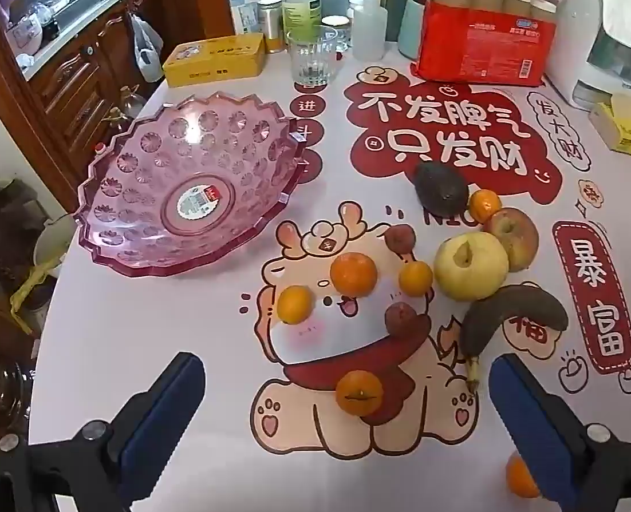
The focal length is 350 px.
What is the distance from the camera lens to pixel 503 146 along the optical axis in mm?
460

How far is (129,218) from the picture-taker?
383 millimetres

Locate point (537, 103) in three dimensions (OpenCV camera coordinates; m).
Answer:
(0.418, -0.295, 0.528)

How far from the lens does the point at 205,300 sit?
1.151 ft

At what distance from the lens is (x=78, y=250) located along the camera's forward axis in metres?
0.39

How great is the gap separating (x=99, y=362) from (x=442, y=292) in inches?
14.71

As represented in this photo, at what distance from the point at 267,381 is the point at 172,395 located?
230 millimetres

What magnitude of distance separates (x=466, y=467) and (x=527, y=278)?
0.22 metres

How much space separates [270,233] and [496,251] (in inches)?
9.35

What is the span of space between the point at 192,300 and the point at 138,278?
0.08 m

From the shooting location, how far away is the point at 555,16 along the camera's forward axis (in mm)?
426

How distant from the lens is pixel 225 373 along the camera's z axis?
31.1cm

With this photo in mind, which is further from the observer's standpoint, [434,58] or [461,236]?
[434,58]

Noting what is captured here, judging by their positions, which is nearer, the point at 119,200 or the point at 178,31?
the point at 119,200

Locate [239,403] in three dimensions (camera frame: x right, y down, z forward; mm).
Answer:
(-71, 133, 297)

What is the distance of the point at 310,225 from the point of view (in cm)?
39.3

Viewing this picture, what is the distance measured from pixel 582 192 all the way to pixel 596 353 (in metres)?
0.26

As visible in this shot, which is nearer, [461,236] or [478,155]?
[461,236]

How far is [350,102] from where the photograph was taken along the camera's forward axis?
1.685 ft

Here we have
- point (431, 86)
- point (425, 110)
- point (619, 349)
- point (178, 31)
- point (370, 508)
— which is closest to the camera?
point (370, 508)

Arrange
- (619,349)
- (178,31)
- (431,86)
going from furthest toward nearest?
(178,31), (431,86), (619,349)

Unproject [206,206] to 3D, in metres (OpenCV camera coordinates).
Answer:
(-0.132, -0.059, 0.409)

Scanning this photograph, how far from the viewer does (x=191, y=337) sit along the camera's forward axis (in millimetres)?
330
